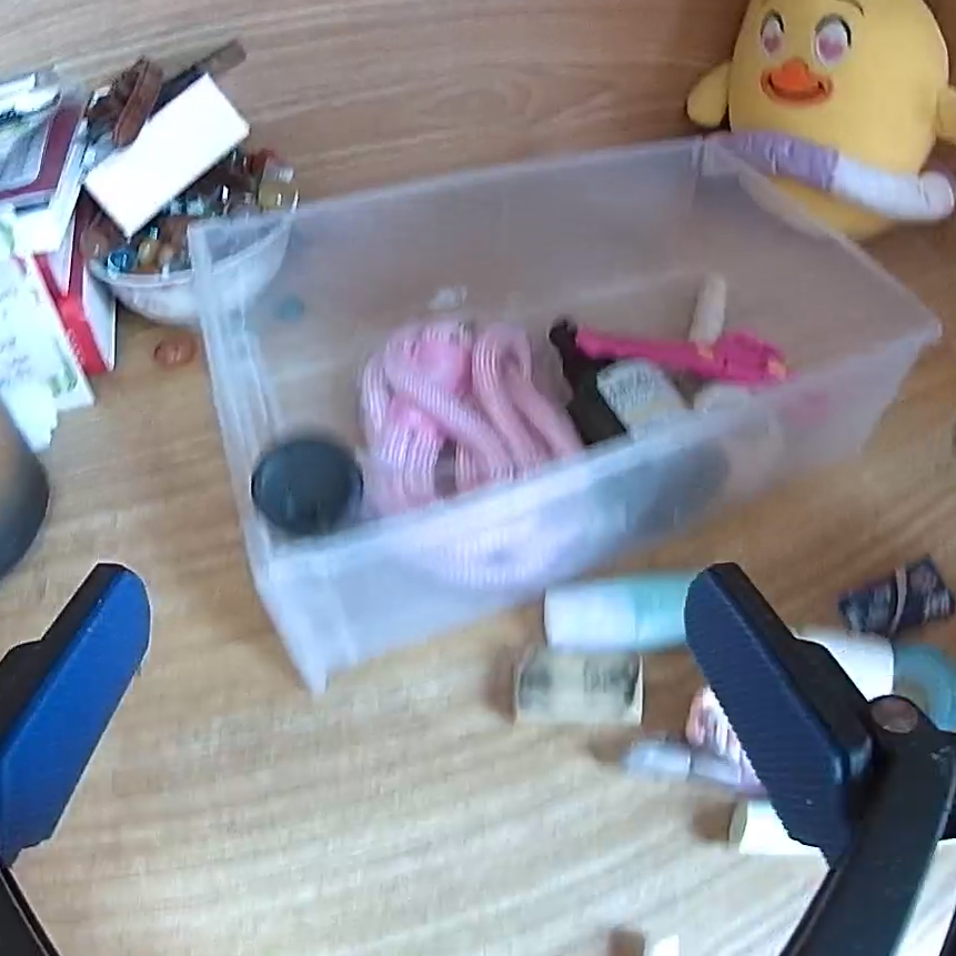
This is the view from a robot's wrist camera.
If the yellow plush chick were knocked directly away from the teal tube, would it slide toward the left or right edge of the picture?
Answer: right
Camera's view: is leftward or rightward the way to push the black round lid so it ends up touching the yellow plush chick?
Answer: rightward
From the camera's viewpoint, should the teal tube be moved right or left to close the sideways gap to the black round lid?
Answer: left
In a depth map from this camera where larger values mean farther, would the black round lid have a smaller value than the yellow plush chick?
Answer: yes
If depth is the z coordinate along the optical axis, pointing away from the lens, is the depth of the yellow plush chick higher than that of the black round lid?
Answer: yes
